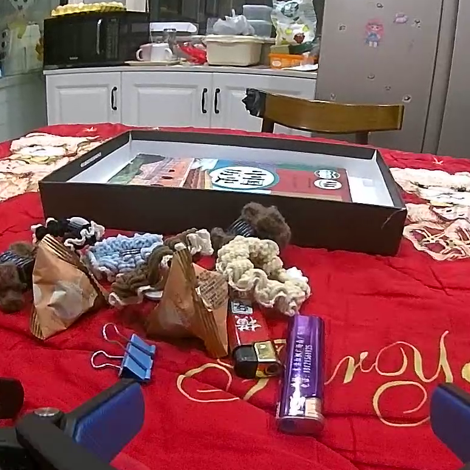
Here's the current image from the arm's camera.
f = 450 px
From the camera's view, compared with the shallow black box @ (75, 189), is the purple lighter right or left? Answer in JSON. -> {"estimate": "right"}
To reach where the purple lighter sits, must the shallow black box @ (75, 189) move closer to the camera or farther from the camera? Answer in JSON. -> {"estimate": "closer"}
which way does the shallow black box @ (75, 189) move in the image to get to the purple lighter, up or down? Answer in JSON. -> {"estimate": "down"}
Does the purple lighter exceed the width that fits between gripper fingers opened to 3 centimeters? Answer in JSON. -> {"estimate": false}
